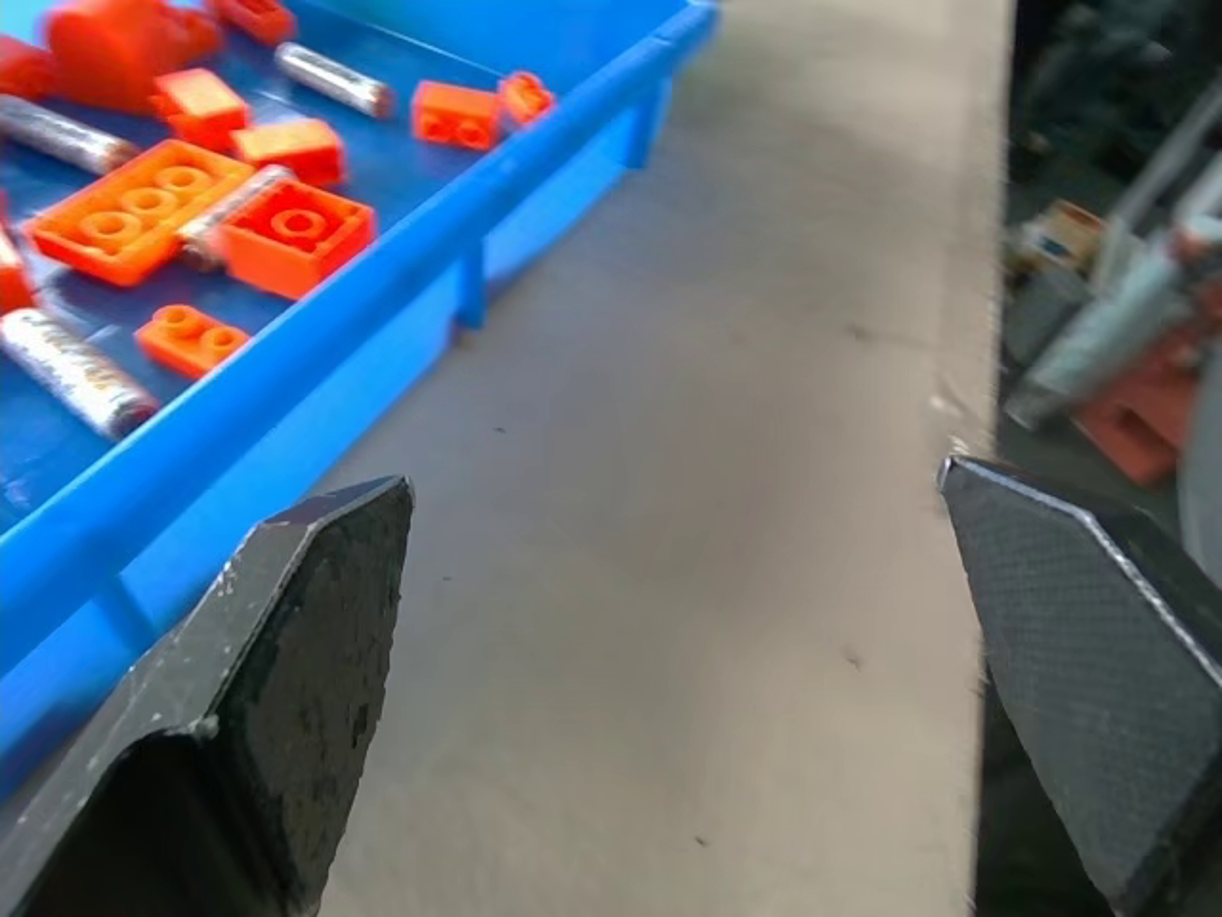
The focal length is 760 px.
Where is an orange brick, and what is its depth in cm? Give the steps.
Location: (180, 339)
Opposite edges: (176, 369), (202, 313)
Apparent span = sqrt((202 - 176)^2 + (369 - 313)^2) = 62 px
Physical span: about 1.5 cm
Depth = focal length * physical span / apparent span = 760 * 1.5 / 62 = 18.4 cm
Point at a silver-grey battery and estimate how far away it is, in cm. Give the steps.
Location: (73, 371)
Opposite edges: (53, 393), (92, 348)
Apparent span = sqrt((92 - 53)^2 + (393 - 348)^2) = 60 px
Physical span: about 1.3 cm
Depth = focal length * physical span / apparent span = 760 * 1.3 / 60 = 16.5 cm
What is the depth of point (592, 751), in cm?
15.9
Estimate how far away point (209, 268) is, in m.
0.210
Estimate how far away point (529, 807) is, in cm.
15.1
